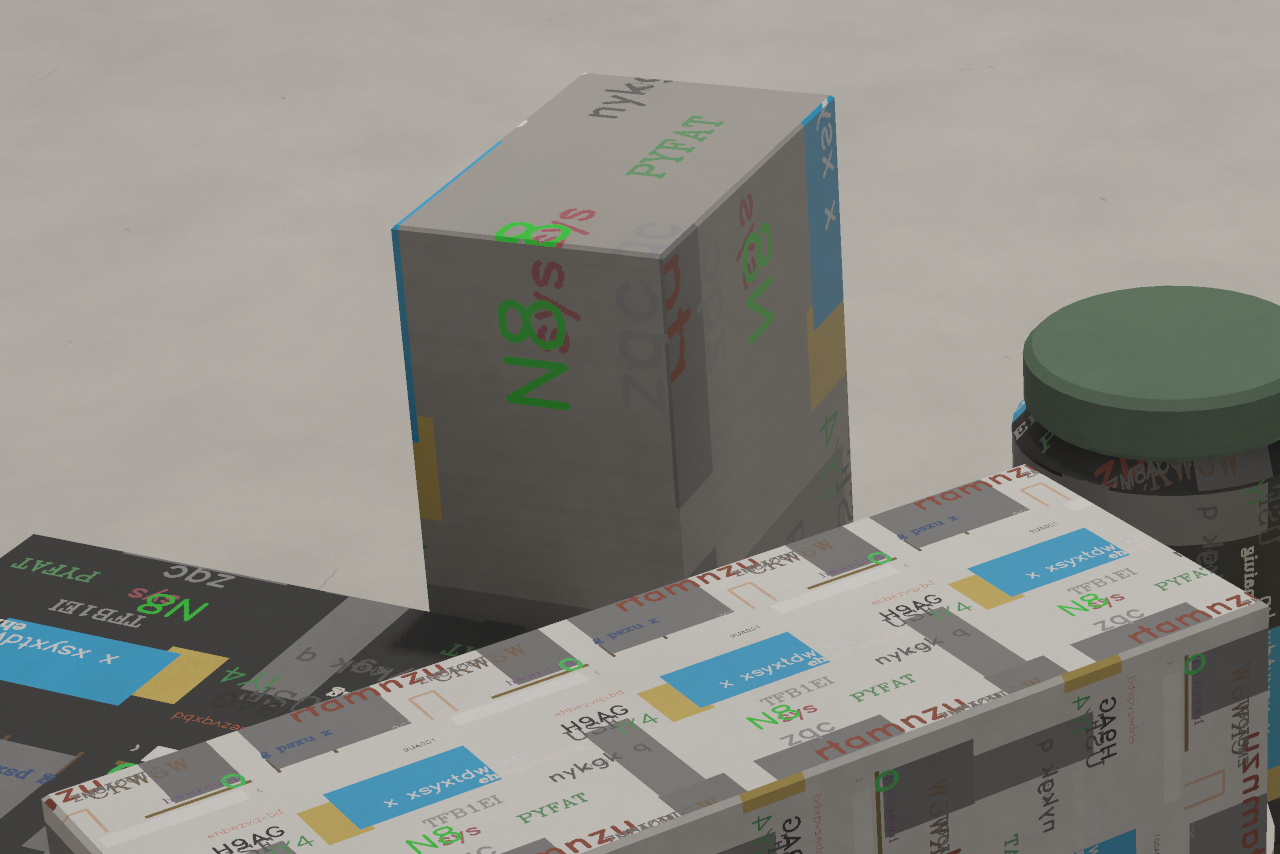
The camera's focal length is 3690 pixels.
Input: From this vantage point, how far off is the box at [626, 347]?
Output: 77.4 centimetres
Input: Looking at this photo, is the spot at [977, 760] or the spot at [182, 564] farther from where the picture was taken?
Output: the spot at [182, 564]
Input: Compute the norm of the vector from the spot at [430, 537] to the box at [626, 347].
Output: 7.3 centimetres
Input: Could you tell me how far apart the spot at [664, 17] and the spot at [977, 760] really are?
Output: 93.3 centimetres
